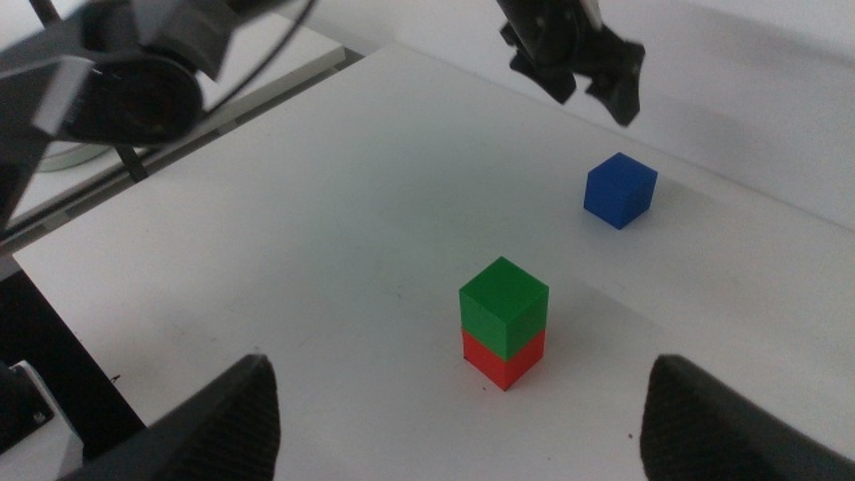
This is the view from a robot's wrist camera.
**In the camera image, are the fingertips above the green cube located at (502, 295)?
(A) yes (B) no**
(B) no

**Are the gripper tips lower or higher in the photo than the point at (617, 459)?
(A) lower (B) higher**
(B) higher

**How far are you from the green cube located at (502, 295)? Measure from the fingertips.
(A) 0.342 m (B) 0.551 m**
(A) 0.342 m

